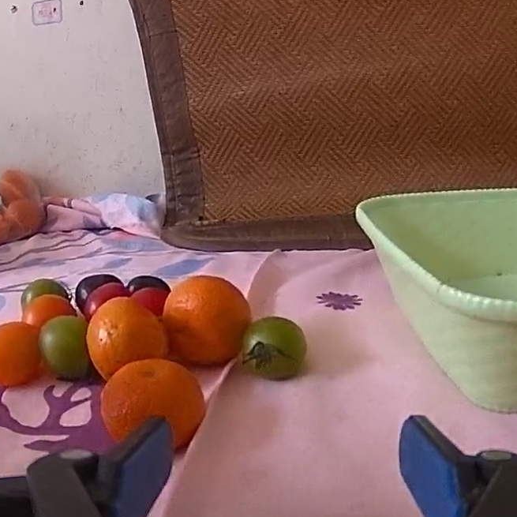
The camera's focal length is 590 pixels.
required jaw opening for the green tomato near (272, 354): 27 mm
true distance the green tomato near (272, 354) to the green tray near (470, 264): 161 mm
